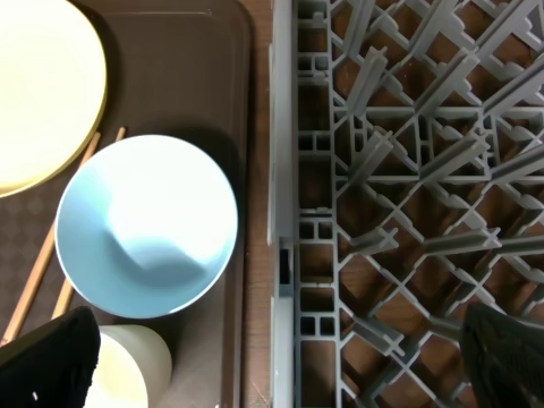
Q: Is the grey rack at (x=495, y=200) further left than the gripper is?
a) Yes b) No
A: b)
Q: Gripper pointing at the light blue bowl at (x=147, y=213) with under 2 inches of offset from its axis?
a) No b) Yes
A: a)
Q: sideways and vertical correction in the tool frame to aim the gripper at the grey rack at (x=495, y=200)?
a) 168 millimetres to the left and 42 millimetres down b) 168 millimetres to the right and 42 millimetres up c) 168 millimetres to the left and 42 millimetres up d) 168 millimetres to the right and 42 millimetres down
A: d)
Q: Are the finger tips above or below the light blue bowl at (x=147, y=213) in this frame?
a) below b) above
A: a)
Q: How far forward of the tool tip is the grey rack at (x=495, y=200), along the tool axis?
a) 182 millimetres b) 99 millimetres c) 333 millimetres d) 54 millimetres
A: a)
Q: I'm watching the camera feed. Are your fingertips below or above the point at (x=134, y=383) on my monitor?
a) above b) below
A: a)
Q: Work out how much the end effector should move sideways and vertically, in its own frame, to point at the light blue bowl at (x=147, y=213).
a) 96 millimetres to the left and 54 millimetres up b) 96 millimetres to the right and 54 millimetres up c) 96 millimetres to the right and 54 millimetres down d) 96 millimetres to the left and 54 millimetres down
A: d)
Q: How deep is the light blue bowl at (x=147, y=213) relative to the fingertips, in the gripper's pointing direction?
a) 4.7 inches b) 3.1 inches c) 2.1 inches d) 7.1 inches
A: d)
